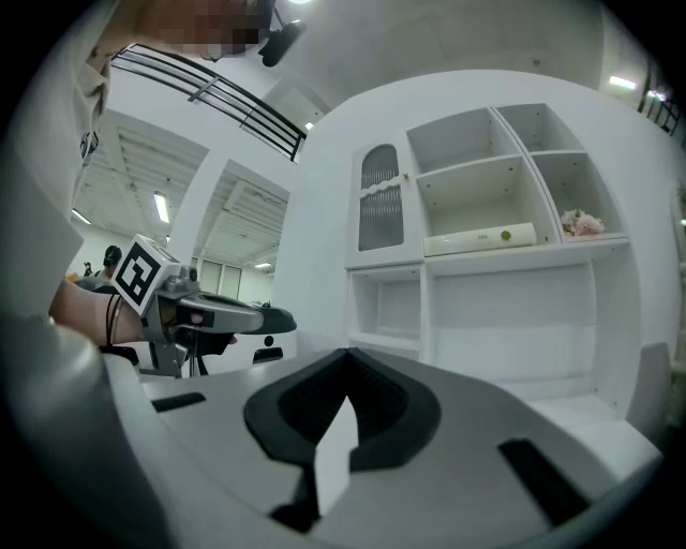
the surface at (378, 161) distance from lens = 24.2 inches
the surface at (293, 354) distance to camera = 32.1 inches
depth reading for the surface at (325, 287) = 40.2 inches
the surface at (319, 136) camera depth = 64.1 inches
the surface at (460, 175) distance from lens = 17.5 inches
